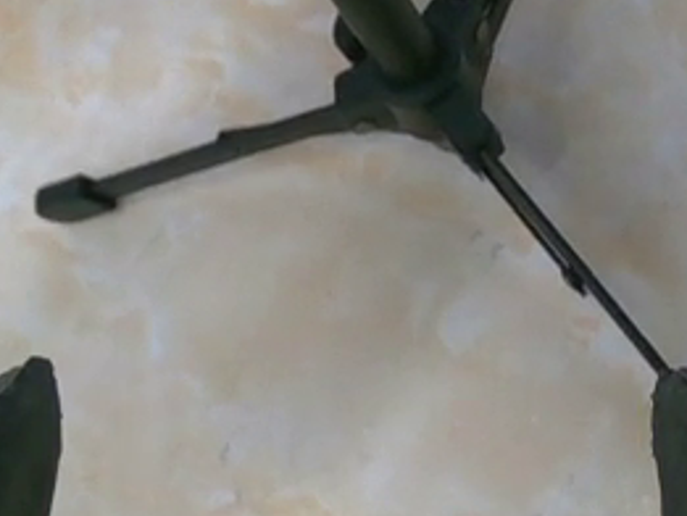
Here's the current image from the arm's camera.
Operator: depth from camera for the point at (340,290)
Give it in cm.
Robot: 30.3 cm.
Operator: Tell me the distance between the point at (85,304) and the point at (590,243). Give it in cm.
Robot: 14.4 cm.
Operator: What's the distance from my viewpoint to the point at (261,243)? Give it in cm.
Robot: 31.5 cm.
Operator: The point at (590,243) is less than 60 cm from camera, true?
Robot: Yes.
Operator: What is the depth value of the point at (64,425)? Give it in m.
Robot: 0.320 m.
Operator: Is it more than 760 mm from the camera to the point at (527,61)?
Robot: No.
